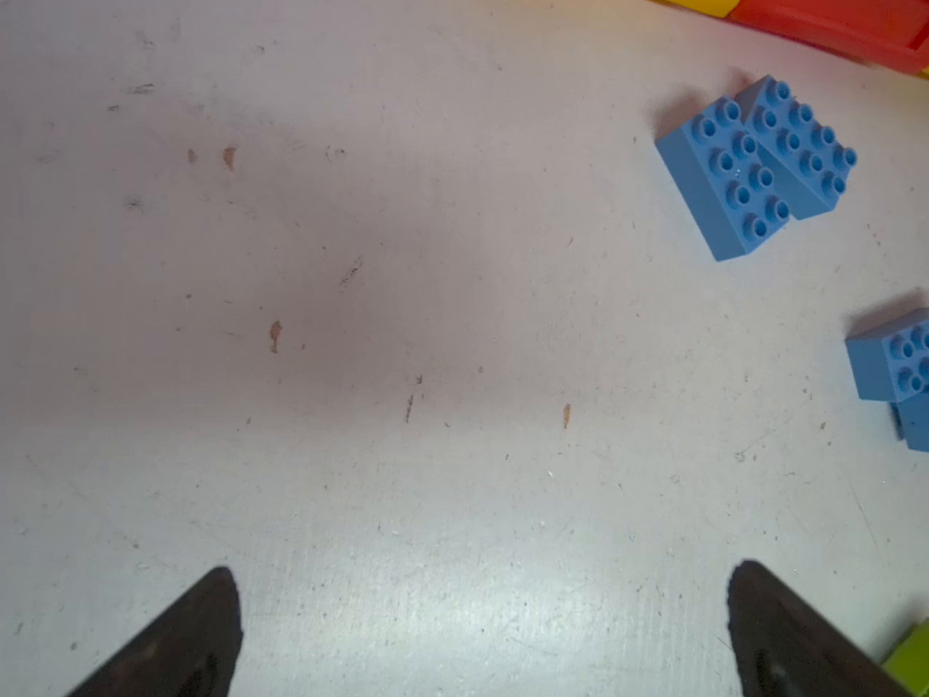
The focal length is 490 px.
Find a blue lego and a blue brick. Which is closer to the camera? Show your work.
Blue lego: pixel (920, 348), depth ≈ 24.6 cm
Blue brick: pixel (712, 159), depth ≈ 21.8 cm
Compare the depths: 21.8 < 24.6
Closer: blue brick
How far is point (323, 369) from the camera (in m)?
0.185
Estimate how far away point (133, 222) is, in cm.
17.0
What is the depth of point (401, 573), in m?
0.188
